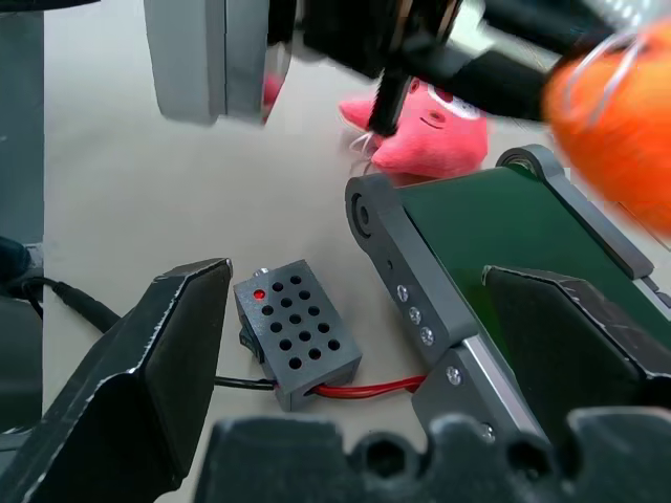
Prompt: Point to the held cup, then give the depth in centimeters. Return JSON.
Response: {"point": null, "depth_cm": null}

Prompt: Please determine how far apart pixel (538,354) and the belt at (494,225) are. [centimeters] Return JSON.
Response: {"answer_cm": 12.7}

Prompt: Check: pixel (648,173) nearer than 5 cm to camera? Return JSON.
Response: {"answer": false}

